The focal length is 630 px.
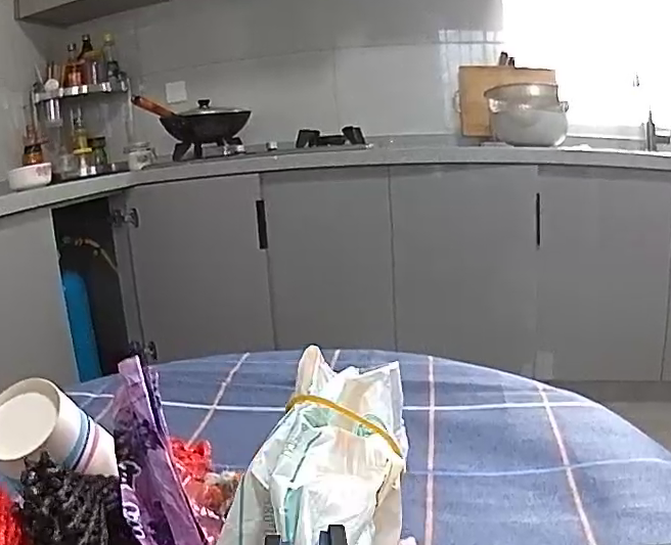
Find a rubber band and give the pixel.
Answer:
(348, 413)

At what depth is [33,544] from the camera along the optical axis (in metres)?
0.217

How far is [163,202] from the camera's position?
194.7 centimetres

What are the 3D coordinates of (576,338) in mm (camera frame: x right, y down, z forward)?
(740, 181, 1836)

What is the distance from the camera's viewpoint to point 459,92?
2.241 metres

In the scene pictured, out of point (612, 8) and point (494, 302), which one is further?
point (612, 8)

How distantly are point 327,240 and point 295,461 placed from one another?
1.744 meters

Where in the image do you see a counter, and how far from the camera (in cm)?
(507, 162), 176.2 cm

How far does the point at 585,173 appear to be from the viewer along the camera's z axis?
67.96 inches

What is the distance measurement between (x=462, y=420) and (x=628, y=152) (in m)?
1.520

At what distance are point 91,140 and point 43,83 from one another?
326 millimetres

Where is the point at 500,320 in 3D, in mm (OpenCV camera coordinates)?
(499, 134, 1866)

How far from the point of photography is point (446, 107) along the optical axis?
7.552 ft

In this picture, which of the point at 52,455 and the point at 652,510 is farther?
the point at 652,510

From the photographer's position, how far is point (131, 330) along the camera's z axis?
6.746 ft

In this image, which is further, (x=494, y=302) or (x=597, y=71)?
(x=597, y=71)

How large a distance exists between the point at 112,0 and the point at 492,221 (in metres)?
1.664

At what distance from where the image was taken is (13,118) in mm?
2170

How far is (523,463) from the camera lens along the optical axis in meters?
0.384
